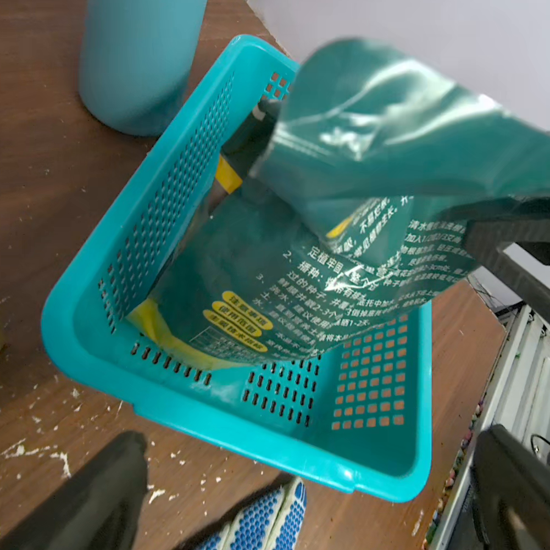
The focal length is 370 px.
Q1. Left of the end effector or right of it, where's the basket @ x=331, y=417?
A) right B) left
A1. A

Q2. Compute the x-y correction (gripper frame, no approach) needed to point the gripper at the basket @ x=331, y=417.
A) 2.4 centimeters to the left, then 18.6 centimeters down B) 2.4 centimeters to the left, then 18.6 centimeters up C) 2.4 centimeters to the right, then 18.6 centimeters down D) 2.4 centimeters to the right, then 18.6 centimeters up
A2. C

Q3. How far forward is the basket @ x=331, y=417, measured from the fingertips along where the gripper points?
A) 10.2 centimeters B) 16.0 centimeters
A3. B

